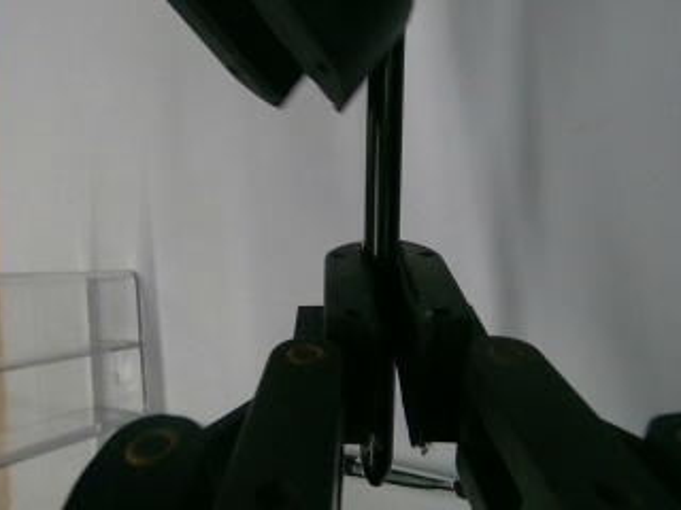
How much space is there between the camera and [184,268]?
24.3cm

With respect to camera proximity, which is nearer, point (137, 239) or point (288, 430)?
point (288, 430)

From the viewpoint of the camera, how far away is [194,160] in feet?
0.78

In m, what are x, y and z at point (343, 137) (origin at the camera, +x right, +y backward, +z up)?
(0.001, -0.186, 0.048)

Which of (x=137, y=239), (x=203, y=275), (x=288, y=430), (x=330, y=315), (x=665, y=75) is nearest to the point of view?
(x=288, y=430)

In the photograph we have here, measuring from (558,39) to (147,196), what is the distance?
0.21m

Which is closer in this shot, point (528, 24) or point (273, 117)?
point (528, 24)

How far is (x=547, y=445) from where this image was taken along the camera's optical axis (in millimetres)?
53

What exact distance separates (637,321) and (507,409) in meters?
0.10

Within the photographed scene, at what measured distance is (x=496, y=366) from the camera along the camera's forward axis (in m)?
0.07

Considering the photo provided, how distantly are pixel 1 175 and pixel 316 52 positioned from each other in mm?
412

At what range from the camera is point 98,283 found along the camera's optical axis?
0.801 ft

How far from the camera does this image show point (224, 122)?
0.23m

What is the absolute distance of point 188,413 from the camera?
242mm

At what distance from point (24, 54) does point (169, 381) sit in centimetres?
28.3

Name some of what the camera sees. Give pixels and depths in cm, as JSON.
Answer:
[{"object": "thin black rod", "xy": [386, 160], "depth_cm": 9.2}]

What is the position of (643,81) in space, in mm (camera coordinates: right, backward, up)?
(85, -130, 49)

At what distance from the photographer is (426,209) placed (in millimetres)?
167
